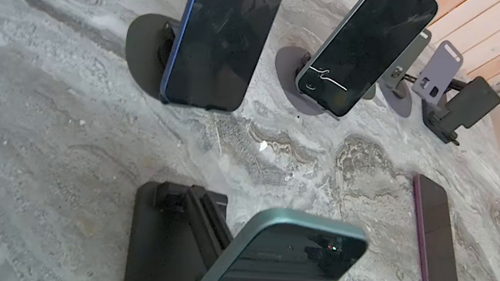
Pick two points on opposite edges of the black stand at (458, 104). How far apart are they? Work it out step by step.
Actual span ≈ 10.4 cm
Edges: (432, 130), (484, 79)
Apparent span = √((484 - 432)² + (130 - 79)²) = 73 px
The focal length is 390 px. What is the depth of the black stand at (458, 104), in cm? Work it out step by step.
Depth = focal length × actual span / apparent span = 390 × 10.4 / 73 = 55.6 cm
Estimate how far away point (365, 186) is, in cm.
44.8
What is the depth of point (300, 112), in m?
0.420
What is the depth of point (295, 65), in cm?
44.3
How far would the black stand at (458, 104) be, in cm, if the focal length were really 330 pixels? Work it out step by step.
Depth = focal length × actual span / apparent span = 330 × 10.4 / 73 = 47.0 cm
